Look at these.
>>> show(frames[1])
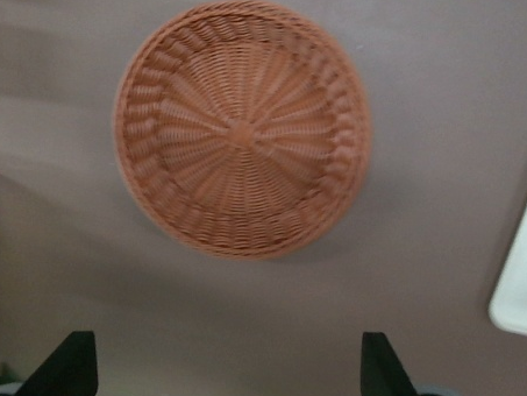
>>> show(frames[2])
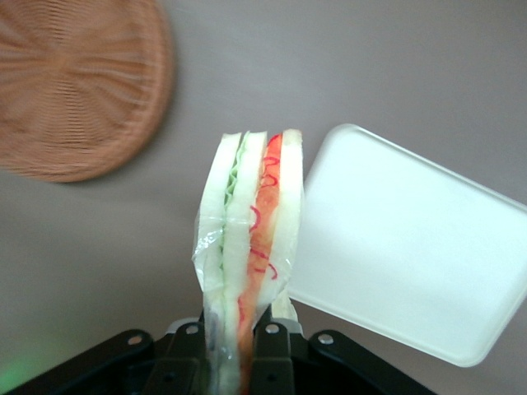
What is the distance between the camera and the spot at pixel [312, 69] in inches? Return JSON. {"result_in": 16.7}
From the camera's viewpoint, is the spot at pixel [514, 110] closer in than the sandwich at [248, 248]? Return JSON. {"result": false}
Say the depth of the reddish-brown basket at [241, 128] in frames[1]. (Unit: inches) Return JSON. {"result_in": 21.6}
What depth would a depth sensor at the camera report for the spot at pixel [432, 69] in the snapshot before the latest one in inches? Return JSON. {"result_in": 20.5}
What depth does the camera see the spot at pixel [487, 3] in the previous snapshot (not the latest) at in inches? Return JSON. {"result_in": 19.5}
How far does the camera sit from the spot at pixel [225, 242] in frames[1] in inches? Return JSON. {"result_in": 22.0}
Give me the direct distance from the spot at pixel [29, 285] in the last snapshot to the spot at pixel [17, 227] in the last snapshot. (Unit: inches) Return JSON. {"result_in": 3.6}
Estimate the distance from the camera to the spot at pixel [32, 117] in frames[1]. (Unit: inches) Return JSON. {"result_in": 23.1}
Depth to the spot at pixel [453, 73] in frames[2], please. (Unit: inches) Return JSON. {"result_in": 16.7}
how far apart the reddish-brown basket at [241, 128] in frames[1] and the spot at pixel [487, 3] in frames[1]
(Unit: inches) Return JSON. {"result_in": 12.2}
